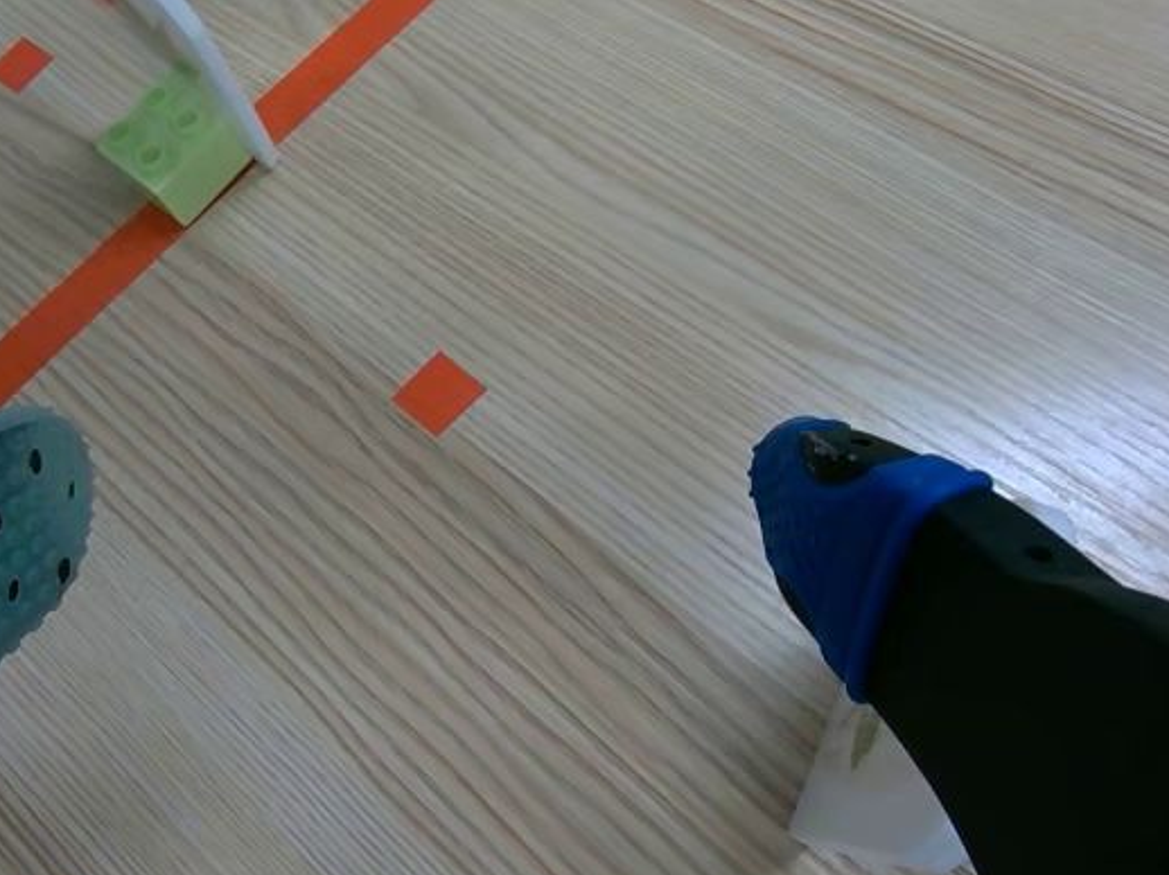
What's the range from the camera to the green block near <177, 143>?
The camera is separated from the green block near <177, 143> by 0.271 meters.
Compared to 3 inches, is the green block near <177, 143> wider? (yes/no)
No.
